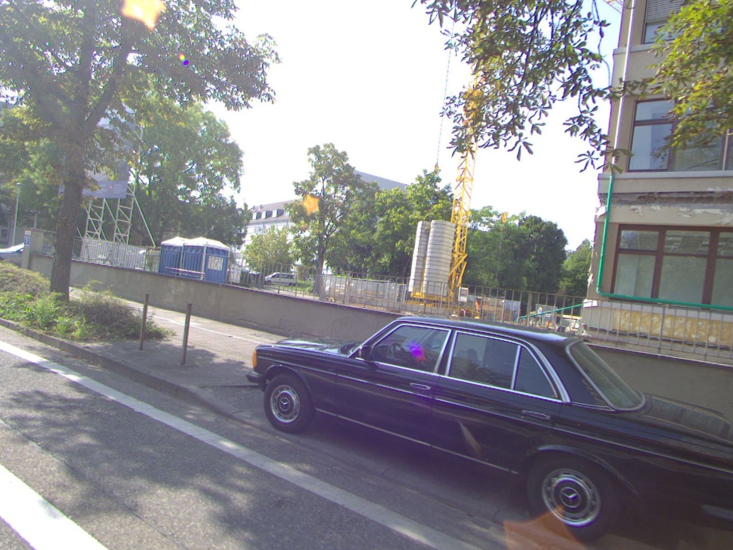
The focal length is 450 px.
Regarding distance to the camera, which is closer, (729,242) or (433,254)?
(729,242)

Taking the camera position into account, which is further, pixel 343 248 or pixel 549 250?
pixel 549 250

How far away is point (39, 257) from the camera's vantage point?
18.0 m

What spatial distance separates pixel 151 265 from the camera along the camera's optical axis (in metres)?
16.4

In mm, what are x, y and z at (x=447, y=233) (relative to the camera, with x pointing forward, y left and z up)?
(32341, -5672, 2789)

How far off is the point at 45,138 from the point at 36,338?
13.5ft

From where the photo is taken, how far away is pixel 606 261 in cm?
1592

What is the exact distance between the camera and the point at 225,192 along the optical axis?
36.8m

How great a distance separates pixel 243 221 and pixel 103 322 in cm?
3342

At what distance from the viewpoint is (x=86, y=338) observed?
7.48 meters

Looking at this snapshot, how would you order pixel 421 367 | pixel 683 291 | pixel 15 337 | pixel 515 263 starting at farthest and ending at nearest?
pixel 515 263 → pixel 683 291 → pixel 15 337 → pixel 421 367

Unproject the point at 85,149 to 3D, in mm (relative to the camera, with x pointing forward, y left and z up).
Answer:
(9195, 5825, 2507)

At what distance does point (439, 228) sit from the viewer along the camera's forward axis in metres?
32.3

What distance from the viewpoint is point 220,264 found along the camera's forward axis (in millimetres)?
15238

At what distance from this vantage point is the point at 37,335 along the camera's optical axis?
763cm

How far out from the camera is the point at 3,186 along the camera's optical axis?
36.9 meters

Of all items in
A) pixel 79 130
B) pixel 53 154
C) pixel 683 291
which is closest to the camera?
pixel 79 130

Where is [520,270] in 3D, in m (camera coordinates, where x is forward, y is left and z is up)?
(64.90, -21.57, 0.56)

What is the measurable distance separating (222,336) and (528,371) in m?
6.97

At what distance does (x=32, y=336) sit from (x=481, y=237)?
60564mm

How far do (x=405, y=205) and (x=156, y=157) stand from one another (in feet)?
63.7

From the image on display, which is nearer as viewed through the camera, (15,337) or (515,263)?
(15,337)

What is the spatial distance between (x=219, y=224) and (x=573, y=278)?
201ft
